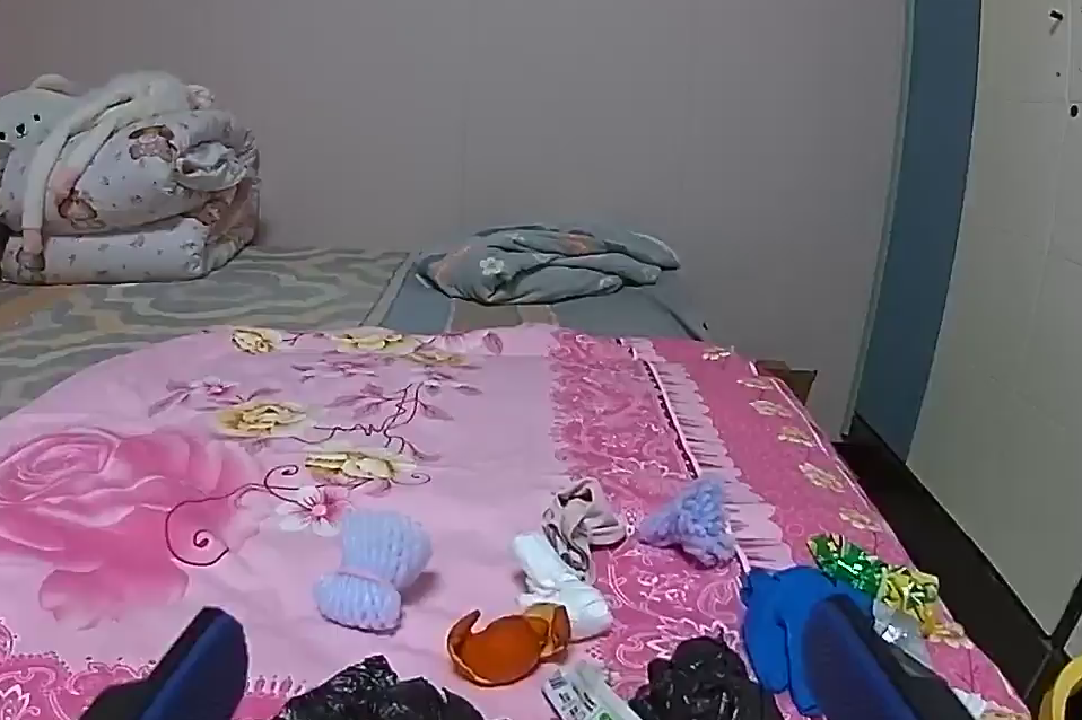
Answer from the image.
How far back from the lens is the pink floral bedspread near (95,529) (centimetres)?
44.6 cm
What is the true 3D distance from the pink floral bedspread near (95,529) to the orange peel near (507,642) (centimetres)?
32.5 cm
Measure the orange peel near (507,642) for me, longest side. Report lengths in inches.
2.7 in
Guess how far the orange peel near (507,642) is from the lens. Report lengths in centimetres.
36.7 cm
